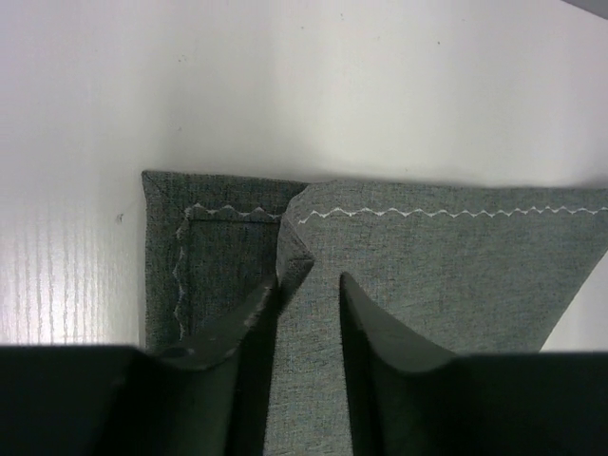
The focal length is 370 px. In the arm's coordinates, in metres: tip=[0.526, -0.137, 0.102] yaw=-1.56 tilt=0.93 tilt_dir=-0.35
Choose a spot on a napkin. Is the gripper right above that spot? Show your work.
Napkin: at (456, 266)
Going straight down, the gripper lands at: (247, 256)
Offset right in the picture ≈ 0.174 m
Offset up in the picture ≈ -0.017 m
Picture right, in the arm's axes = (cos(yaw), sin(yaw)) = (cos(-1.56), sin(-1.56)) = (0.011, -1.000)
Picture up, in the arm's axes = (-sin(yaw), cos(yaw)) = (1.000, 0.011)
Move = offset right * picture right + offset up * picture up = 0.174 * (0.011, -1.000) + (-0.017) * (1.000, 0.011) = (-0.015, -0.174) m
New position = tip + move = (0.526, -0.137) + (-0.015, -0.174) = (0.511, -0.311) m
Distance to move = sqrt((-0.015)^2 + (-0.174)^2) = 0.175 m
Lined up (within 0.02 m)? 0.175 >= 0.02, so no
